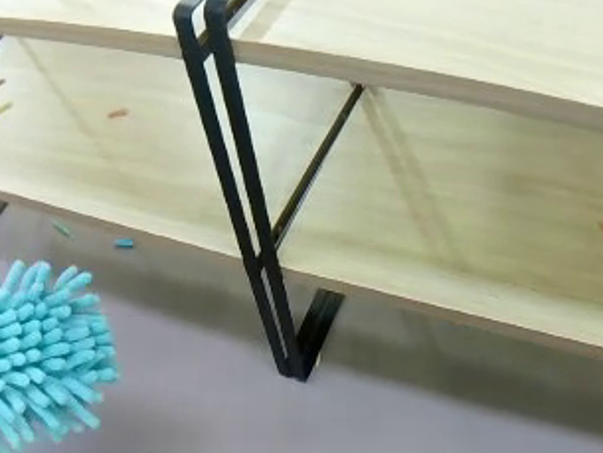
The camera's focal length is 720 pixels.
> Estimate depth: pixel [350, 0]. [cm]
about 34.9 centimetres
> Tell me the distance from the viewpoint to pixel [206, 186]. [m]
about 0.533 metres
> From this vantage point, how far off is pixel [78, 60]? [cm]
about 66.4 centimetres
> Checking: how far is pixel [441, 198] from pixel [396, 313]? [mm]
about 164 millimetres
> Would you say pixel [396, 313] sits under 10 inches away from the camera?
no
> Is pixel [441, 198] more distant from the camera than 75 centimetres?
no
